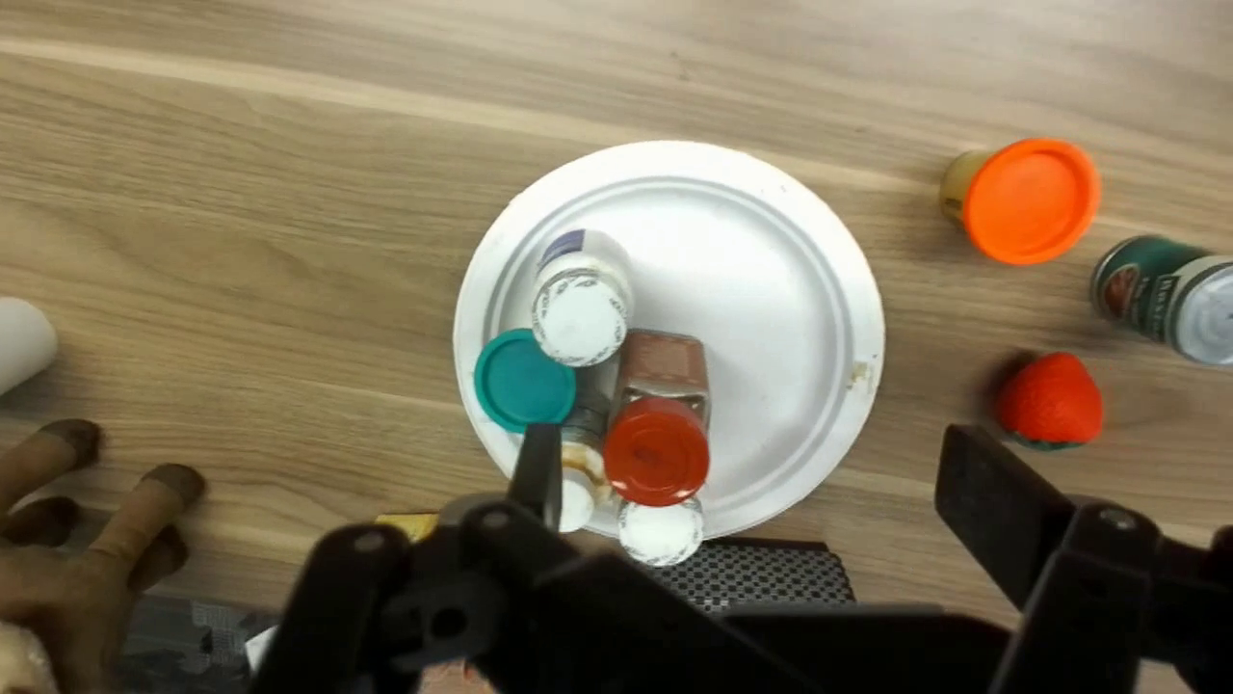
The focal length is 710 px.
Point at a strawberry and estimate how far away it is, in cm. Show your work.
Position in the image: (1049, 401)
Endpoints: (1048, 354), (1048, 444)
Size in the image = 444 - 354 = 90 px
Real size ≈ 4.4 cm
Distance from the camera = focal length * real size / size in the image = 710 * 4.4 / 90 = 34.7 cm
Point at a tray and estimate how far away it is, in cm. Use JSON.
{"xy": [770, 271], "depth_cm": 36.3}
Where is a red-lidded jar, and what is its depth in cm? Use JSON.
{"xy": [656, 453], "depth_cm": 28.4}
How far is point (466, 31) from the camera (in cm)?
33.7
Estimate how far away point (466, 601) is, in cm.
11.3
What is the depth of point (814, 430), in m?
0.38
